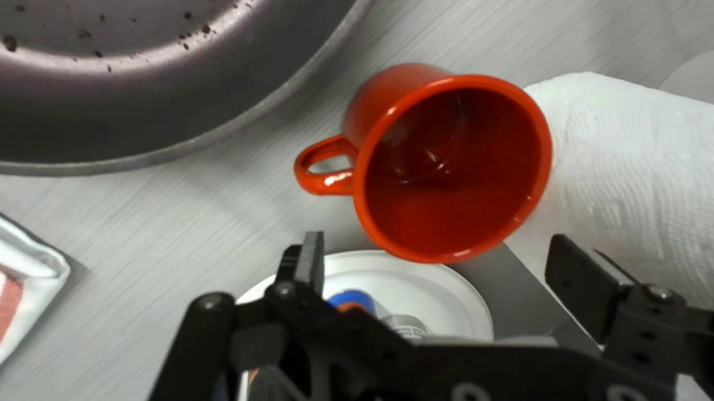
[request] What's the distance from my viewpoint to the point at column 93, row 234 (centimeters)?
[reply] 26.1 centimeters.
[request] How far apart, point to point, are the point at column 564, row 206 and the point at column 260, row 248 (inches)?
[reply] 7.6 inches.
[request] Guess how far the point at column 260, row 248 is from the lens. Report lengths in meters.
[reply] 0.284 meters.
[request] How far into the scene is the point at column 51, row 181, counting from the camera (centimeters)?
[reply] 24.1 centimeters.
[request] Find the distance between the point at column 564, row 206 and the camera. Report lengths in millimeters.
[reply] 176 millimeters.
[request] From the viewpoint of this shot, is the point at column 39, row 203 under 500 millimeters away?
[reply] Yes.
